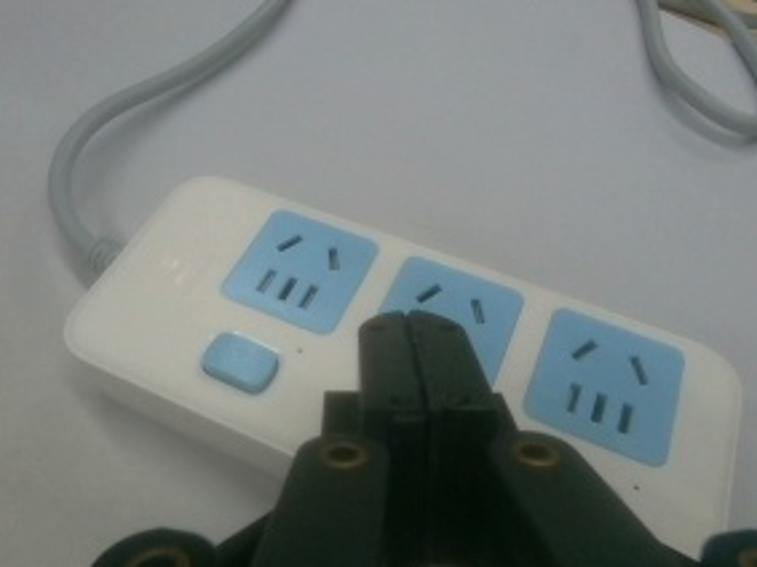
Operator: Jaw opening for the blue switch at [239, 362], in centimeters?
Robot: 1.2 centimeters.
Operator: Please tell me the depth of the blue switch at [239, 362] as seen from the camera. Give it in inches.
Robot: 5.7 inches.
